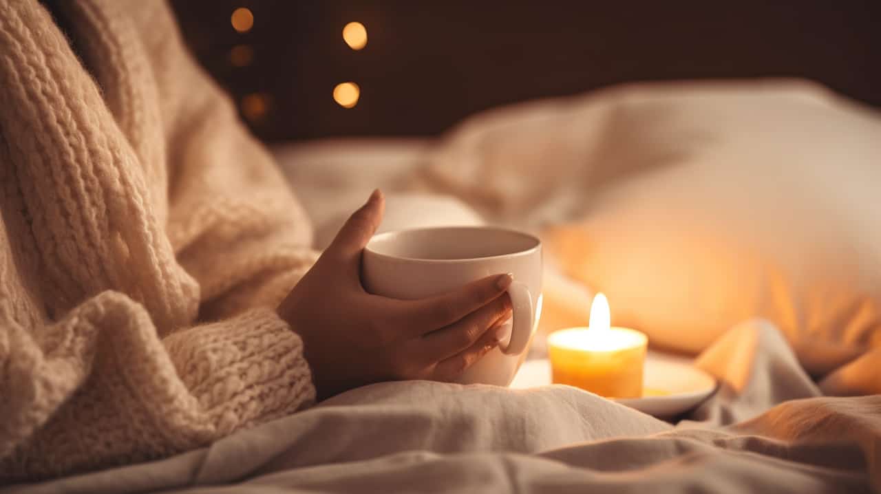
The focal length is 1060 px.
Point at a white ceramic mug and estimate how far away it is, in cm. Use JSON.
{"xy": [458, 268], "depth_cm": 56.7}
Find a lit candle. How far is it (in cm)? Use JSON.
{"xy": [599, 356], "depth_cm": 62.1}
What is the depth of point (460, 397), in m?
0.548
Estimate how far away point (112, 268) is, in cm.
59.8
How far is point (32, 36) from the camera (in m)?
0.585
